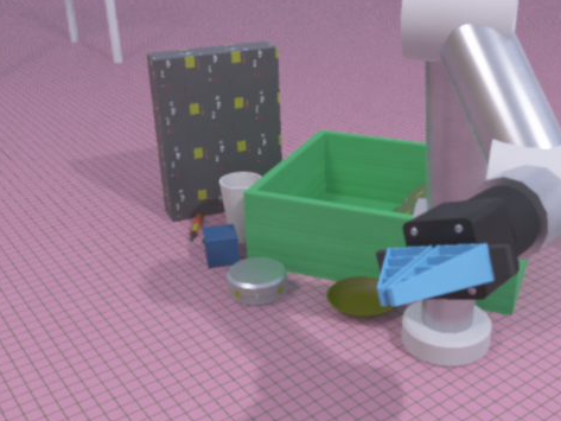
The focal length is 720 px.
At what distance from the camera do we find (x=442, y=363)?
0.85m

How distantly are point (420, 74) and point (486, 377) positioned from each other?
1407mm

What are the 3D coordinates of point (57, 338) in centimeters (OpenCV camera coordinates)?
(-28.7, 16.6, 94.4)

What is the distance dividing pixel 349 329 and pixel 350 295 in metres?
0.08

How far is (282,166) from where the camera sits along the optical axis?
1.14 m

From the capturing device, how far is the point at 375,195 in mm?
1286

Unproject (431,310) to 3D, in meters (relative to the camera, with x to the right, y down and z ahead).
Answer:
(0.183, 0.121, 0.856)

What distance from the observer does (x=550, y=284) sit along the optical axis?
1.01 metres

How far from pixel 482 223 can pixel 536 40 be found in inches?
88.40

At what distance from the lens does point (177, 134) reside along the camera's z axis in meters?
1.19

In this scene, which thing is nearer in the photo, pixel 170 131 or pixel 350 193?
pixel 170 131

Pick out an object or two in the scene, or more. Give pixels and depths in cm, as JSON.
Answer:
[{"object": "box", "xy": [214, 120], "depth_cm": 119.9}, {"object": "block", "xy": [221, 246], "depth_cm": 108.2}, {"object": "can", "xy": [256, 281], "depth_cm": 98.6}, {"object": "bowl", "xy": [357, 297], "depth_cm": 99.7}]

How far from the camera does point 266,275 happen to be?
3.278ft

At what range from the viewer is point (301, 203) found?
1.02 metres

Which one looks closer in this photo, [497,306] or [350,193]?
[497,306]

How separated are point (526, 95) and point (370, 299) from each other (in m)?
0.49

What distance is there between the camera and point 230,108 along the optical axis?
3.944ft
